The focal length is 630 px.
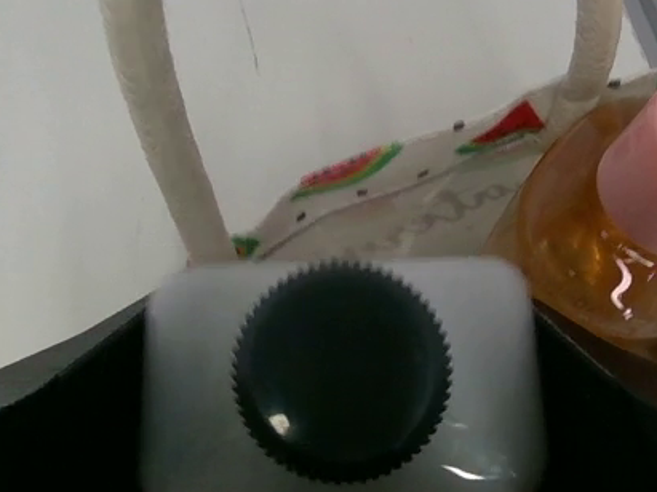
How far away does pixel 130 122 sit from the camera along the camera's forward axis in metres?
0.339

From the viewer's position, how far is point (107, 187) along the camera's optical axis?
1.078 ft

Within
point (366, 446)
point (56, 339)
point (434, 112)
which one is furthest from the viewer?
point (434, 112)

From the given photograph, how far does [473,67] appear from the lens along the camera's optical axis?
1.114 feet

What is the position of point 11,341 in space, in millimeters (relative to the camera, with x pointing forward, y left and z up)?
(307, 153, -46)

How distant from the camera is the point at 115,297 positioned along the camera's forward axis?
0.311 meters

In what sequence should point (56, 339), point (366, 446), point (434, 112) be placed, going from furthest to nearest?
point (434, 112) > point (56, 339) > point (366, 446)

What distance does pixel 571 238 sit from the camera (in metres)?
0.128

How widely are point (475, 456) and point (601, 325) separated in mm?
44

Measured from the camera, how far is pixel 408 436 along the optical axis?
0.322ft

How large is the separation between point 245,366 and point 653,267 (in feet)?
0.265

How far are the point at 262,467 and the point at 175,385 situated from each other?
2.1 centimetres

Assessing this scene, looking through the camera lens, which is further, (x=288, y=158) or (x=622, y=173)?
(x=288, y=158)

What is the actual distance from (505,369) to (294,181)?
0.227 meters

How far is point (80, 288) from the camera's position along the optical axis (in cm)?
31.3

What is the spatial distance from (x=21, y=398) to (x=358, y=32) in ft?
1.006

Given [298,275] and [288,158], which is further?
[288,158]

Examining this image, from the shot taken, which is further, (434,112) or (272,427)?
(434,112)

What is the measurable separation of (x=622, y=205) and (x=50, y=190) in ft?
0.967

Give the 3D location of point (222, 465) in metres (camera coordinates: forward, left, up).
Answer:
(0.108, 0.018, -0.037)

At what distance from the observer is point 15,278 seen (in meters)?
0.316

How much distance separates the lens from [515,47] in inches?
13.49

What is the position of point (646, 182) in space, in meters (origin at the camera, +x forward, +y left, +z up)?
(0.107, -0.056, 0.011)
